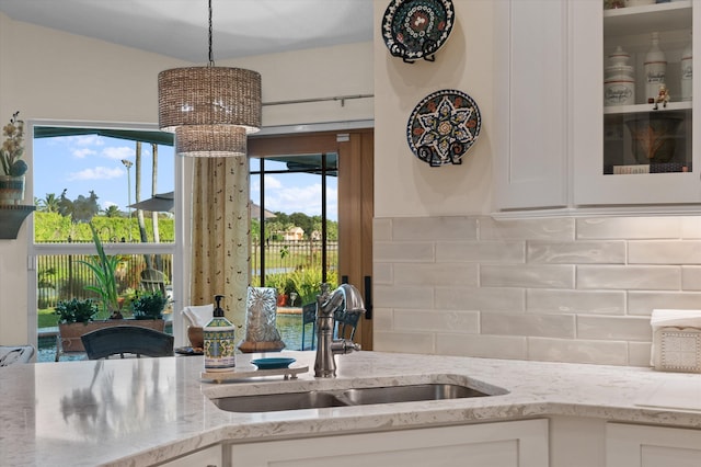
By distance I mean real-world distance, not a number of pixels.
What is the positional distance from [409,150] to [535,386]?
0.99 meters

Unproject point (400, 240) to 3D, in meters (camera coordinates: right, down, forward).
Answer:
(0.18, 0.03, 2.75)

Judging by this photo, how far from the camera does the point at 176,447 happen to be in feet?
5.00

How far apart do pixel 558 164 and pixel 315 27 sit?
3.00 meters

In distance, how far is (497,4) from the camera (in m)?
2.54

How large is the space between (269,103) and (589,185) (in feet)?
11.9

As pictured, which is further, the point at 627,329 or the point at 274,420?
the point at 627,329

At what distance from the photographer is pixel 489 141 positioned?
260cm

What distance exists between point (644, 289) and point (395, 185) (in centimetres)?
90

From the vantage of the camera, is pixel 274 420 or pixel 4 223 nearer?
pixel 274 420

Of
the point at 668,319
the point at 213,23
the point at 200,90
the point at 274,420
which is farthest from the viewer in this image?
the point at 213,23

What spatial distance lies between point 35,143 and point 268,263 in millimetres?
1833

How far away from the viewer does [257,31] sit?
504 centimetres

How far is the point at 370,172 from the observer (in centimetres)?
528

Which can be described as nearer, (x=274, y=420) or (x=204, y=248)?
(x=274, y=420)

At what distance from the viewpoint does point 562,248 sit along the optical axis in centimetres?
253

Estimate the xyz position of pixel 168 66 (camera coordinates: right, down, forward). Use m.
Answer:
(-1.34, -1.23, 5.64)

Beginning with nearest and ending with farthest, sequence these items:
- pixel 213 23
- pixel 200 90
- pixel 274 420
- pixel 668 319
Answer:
pixel 274 420 → pixel 668 319 → pixel 200 90 → pixel 213 23

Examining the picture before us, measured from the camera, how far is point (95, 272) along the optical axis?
5.46 metres

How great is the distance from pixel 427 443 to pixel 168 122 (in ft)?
7.04

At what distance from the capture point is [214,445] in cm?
167

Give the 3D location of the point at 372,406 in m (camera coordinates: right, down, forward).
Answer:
(0.06, 0.43, 1.90)

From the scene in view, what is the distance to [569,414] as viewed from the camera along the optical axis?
192cm
